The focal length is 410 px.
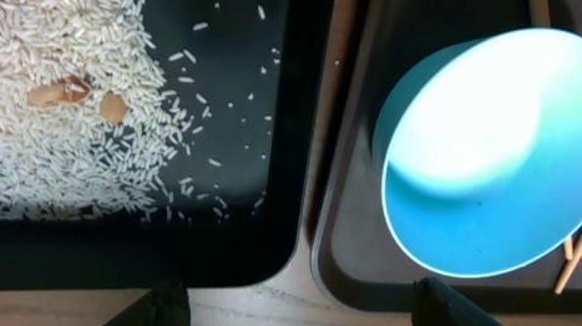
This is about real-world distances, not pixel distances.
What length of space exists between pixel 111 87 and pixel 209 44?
0.157 ft

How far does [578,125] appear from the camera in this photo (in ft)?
0.65

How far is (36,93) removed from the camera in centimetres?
17.6

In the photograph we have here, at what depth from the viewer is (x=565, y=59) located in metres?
0.18

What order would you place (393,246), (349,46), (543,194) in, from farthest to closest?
(393,246), (543,194), (349,46)

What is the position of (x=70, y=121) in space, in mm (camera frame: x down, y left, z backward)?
(-19, 100, -184)

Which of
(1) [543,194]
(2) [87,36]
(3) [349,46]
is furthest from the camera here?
(1) [543,194]

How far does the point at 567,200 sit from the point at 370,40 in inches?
5.23

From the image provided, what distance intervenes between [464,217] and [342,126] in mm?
95

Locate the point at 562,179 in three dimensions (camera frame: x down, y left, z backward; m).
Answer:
(0.009, -0.143, -0.210)

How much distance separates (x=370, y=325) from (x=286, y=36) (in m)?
0.20

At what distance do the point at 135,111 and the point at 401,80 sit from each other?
128 mm

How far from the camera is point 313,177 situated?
0.22 m

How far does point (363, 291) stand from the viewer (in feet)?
0.82

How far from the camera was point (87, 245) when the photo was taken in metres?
0.20

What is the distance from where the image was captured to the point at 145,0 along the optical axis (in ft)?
0.56

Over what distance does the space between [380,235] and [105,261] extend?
14.9 centimetres

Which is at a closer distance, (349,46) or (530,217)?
(349,46)

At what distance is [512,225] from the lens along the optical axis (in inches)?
8.65

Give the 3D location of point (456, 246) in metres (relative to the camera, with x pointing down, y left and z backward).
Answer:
(0.045, -0.088, -0.214)

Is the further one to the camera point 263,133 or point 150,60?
point 263,133

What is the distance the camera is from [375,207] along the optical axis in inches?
9.18

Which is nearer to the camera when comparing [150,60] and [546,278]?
[150,60]
